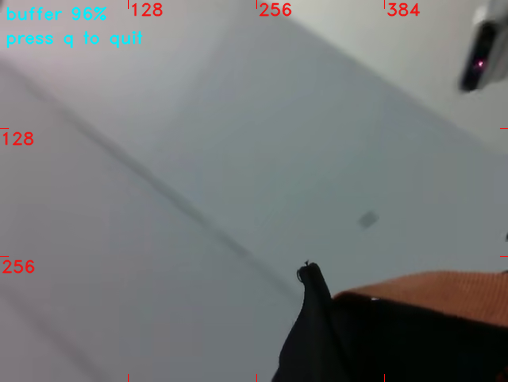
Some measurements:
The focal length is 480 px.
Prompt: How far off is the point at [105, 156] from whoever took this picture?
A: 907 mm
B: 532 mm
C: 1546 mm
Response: A

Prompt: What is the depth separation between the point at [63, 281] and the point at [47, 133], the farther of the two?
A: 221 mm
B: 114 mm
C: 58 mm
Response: A

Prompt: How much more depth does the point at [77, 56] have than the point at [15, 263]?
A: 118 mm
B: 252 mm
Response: B

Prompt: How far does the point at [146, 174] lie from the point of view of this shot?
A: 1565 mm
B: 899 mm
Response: B

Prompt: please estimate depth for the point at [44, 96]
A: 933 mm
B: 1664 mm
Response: A

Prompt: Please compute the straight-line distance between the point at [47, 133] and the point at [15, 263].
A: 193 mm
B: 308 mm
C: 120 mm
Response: B

